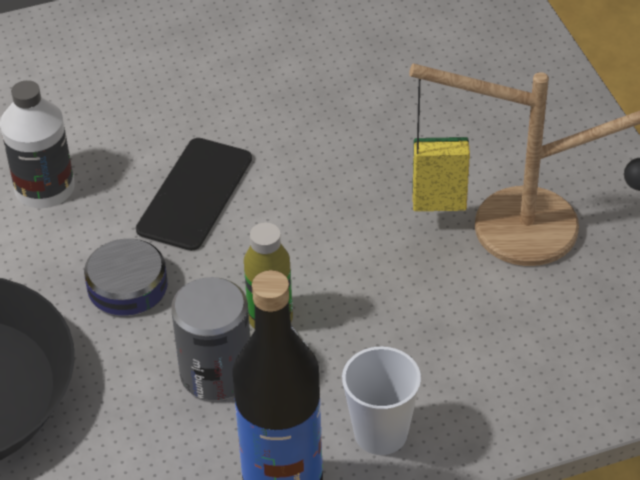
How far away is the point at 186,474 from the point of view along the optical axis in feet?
5.478

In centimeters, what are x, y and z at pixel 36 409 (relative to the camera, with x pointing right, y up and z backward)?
(-28.1, -16.8, -172.1)

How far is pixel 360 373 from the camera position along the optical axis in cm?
166.6

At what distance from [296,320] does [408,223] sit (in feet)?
0.595

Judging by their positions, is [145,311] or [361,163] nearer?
[145,311]

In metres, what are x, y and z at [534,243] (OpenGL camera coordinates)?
(0.228, -0.004, -1.844)

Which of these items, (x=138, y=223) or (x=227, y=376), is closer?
(x=227, y=376)

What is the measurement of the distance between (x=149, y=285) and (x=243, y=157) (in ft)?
0.759

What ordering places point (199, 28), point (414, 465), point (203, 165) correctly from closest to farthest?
1. point (414, 465)
2. point (203, 165)
3. point (199, 28)

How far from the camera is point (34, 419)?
67.45 inches

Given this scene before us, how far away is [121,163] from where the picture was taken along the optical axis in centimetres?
195.9

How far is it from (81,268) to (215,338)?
0.260 meters

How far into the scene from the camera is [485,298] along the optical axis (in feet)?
5.945

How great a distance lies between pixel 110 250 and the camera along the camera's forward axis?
5.977 feet

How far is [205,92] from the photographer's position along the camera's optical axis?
2.036 meters

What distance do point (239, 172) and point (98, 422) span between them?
1.184 ft

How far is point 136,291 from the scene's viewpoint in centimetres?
178.3

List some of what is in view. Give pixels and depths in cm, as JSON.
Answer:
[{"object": "can", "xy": [209, 335], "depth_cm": 164.9}, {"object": "bottle", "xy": [36, 148], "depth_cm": 184.7}]
